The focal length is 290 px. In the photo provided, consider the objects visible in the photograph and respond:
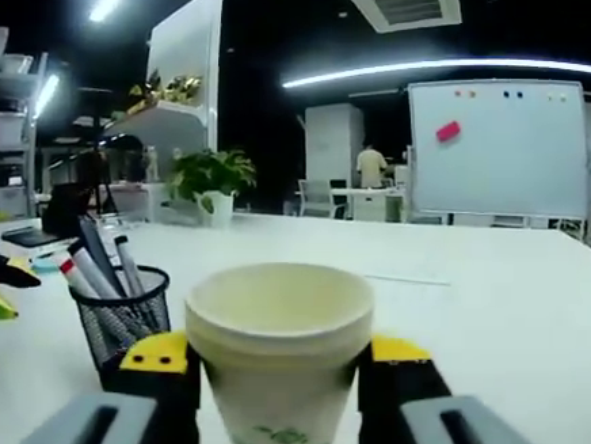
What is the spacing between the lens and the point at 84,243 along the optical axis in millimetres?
189

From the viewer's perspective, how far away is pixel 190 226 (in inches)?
43.09

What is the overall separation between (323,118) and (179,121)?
524.5 centimetres

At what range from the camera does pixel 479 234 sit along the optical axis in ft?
2.591

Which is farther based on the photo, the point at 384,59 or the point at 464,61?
the point at 384,59

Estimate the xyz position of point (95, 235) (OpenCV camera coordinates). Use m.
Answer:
(-0.171, 0.015, 0.202)

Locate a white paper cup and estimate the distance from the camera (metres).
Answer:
(281, 380), 0.073 metres

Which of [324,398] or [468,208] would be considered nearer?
[324,398]

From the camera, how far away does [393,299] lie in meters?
0.400

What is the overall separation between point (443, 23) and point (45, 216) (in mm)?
3466

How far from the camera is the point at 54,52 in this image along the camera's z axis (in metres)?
2.324

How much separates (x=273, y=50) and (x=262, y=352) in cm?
416.3

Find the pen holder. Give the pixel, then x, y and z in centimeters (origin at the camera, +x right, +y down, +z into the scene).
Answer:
(121, 317), at (-12.2, 7.1, 16.8)

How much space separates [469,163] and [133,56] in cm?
420.2

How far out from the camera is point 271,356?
0.229ft

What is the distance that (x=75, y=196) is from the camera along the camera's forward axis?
83.9 cm

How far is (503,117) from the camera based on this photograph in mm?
933

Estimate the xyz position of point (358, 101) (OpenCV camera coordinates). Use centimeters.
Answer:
(143.0, -264.5, 581.8)

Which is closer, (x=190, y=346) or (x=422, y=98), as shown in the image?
(x=190, y=346)
